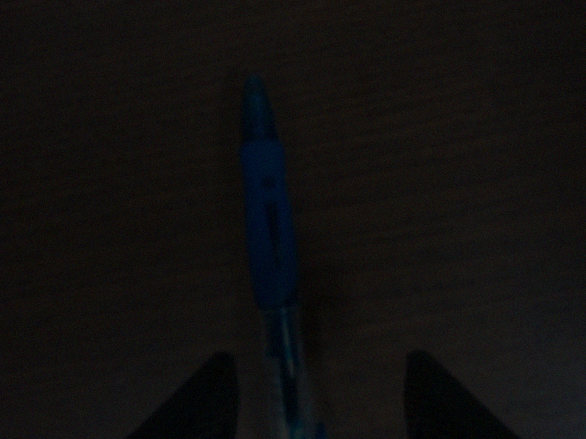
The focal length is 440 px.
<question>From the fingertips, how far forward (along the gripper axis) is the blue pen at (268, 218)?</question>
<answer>Approximately 2.3 centimeters</answer>
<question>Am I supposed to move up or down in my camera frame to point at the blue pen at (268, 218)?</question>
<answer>Up</answer>
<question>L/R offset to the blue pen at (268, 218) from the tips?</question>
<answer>1.3 centimeters left</answer>
